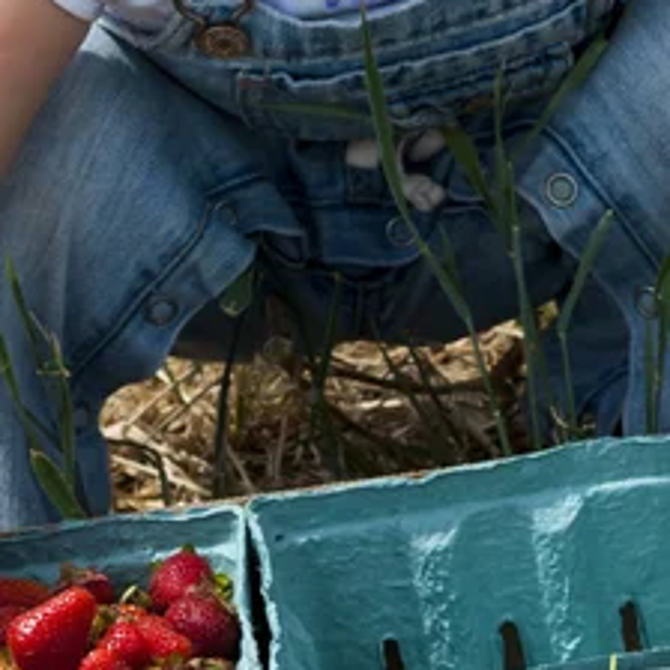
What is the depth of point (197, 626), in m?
1.604
